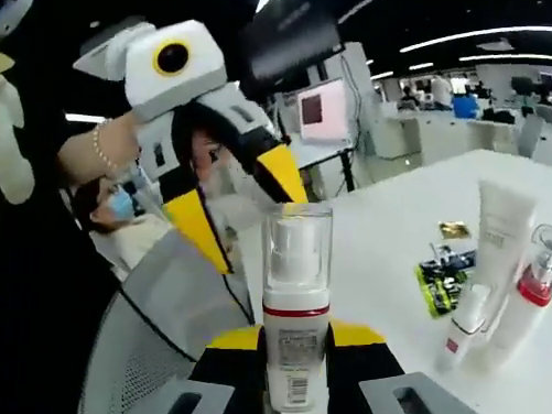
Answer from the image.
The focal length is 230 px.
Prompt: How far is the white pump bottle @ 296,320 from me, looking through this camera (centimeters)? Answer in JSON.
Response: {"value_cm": 8.7}

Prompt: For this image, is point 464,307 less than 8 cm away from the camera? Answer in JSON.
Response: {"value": false}

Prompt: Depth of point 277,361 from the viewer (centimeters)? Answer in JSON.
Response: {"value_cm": 9.2}

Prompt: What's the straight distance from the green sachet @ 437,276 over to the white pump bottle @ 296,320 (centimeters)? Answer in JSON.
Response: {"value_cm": 31.4}

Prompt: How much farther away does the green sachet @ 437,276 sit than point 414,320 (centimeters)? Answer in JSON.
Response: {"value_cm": 4.6}

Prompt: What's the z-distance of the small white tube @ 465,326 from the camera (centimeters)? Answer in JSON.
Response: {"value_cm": 12.6}

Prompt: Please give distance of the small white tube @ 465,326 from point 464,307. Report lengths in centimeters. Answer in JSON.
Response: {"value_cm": 1.8}

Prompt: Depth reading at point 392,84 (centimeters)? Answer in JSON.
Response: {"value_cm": 423.3}

